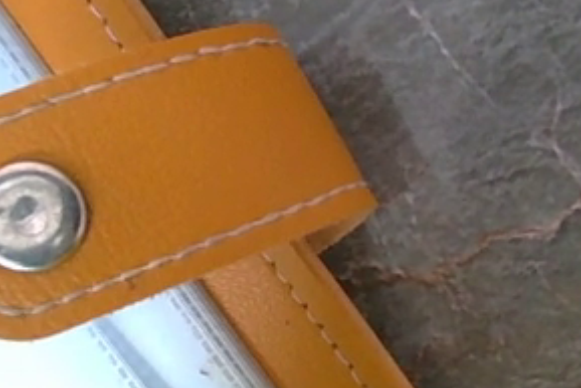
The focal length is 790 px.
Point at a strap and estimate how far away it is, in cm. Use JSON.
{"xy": [200, 145], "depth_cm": 7.3}
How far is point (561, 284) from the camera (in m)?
0.090
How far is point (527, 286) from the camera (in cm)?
9.1
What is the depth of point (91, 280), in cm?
7.0
